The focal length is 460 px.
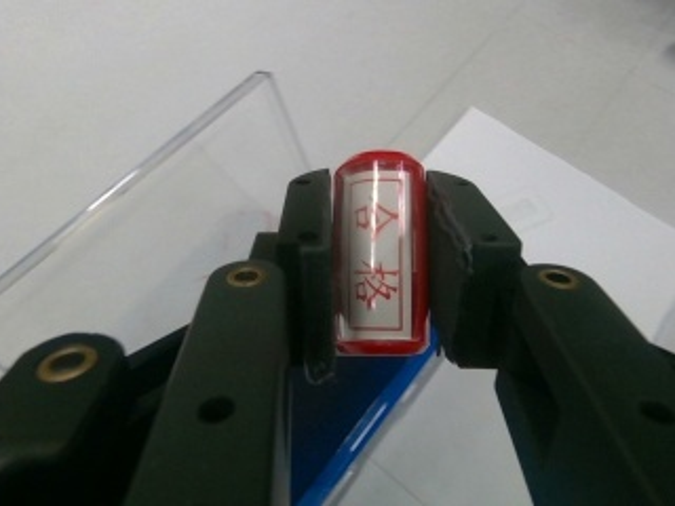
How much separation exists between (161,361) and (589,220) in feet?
0.825

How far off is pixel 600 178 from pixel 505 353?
23.5cm

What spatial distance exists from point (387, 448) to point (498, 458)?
51 millimetres

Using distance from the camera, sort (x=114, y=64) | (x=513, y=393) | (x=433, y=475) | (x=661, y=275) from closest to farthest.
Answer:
(x=513, y=393) < (x=433, y=475) < (x=661, y=275) < (x=114, y=64)

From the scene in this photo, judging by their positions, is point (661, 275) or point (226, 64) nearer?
point (661, 275)

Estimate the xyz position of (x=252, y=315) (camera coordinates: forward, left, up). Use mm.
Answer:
(70, 13, -10)

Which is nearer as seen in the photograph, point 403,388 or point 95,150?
point 403,388

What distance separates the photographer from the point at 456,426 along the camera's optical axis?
21.1cm

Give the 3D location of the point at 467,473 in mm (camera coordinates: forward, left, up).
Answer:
(203, -58, -99)

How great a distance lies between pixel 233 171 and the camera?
267 mm

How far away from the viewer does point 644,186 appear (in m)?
0.269

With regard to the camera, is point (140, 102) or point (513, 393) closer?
point (513, 393)

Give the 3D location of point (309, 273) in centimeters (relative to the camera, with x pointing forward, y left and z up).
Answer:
(8.4, 0.5, -0.4)

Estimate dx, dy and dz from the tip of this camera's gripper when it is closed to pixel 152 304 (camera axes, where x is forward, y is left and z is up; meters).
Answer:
(0.124, 0.100, -0.031)

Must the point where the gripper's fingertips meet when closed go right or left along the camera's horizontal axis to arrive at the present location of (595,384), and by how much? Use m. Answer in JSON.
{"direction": "right", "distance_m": 0.025}

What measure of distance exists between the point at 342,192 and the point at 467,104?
0.712ft

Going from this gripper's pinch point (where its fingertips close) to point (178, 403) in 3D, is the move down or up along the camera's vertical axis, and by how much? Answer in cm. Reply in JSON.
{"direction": "down", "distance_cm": 2.2}

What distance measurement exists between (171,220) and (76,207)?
5.4 centimetres

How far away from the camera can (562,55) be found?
31.3 cm

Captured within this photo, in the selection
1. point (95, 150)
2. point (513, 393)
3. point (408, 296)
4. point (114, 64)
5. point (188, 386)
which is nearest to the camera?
point (188, 386)

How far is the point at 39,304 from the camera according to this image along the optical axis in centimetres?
23.1

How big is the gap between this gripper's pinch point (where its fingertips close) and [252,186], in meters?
0.168

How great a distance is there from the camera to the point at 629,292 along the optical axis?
239 mm

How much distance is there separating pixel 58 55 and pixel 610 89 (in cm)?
36.7

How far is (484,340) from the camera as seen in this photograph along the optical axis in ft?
0.289

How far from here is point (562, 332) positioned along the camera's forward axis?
0.065m

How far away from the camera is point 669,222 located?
0.852ft
